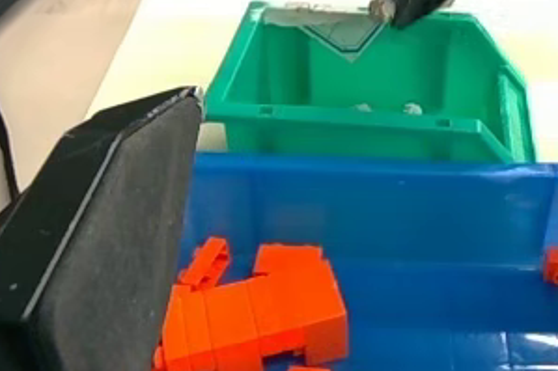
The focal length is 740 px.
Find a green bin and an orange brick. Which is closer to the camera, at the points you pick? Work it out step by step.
Green bin: pixel (433, 92), depth: about 45.2 cm
Orange brick: pixel (230, 316), depth: about 29.1 cm
Depths: 29.1 < 45.2
Closer: orange brick
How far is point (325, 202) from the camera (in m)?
0.341
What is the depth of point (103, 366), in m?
0.069
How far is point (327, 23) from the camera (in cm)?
43.5
